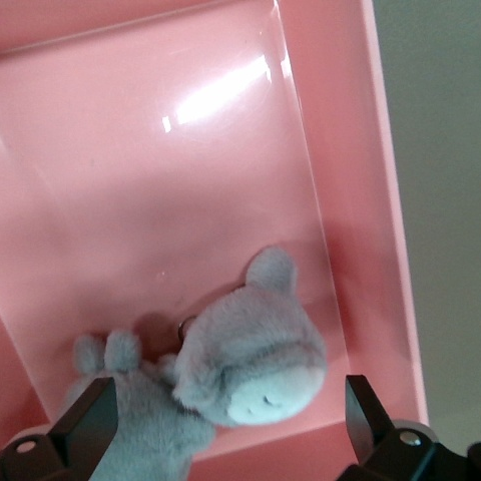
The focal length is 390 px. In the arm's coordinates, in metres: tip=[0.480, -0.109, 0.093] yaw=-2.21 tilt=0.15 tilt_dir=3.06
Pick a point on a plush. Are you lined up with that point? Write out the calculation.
Plush: pixel (246, 361)
Going straight down, the gripper lands at: (228, 338)
Offset right in the picture ~ 0.008 m
Offset up in the picture ~ -0.009 m
Picture right, in the arm's axes = (cos(yaw), sin(yaw)) = (cos(-2.21), sin(-2.21)) = (-0.597, -0.803)
Picture up, in the arm's axes = (-sin(yaw), cos(yaw)) = (0.803, -0.597)
Move = offset right * picture right + offset up * picture up = 0.008 * (-0.597, -0.803) + (-0.009) * (0.803, -0.597) = (-0.012, -0.001) m
Goal = tip + move = (0.480, -0.109) + (-0.012, -0.001) = (0.468, -0.110) m
Distance to move = sqrt((-0.012)**2 + (-0.001)**2) = 0.012 m
Lined up (within 0.02 m)? 0.012 < 0.02, so yes
